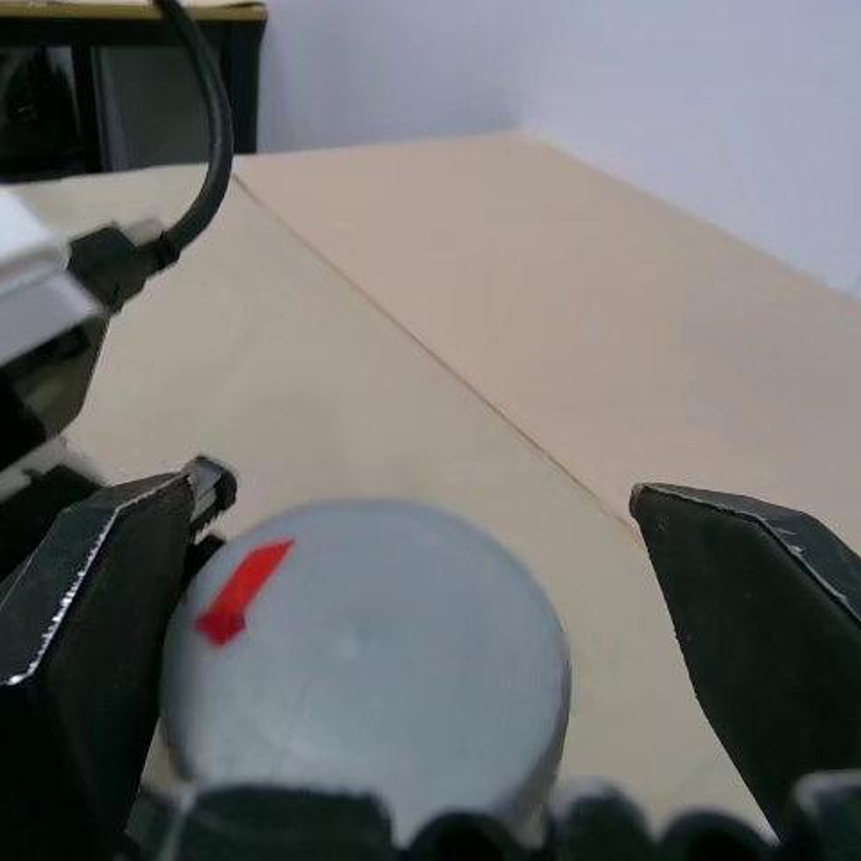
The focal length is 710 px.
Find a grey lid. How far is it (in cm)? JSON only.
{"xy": [370, 655], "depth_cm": 8.0}
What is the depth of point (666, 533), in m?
0.092
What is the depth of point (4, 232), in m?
0.118
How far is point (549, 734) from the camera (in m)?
0.078
